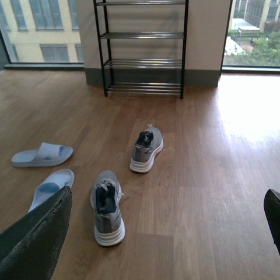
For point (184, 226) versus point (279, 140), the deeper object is point (279, 140).
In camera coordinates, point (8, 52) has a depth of 213.9 cm.
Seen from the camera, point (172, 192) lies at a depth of 78.6 cm.
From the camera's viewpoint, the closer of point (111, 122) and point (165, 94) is point (111, 122).
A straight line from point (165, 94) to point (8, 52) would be 156.5 cm long.
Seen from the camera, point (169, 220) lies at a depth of 69.3 cm.
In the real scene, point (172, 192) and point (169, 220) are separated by 11.5 cm, point to point.
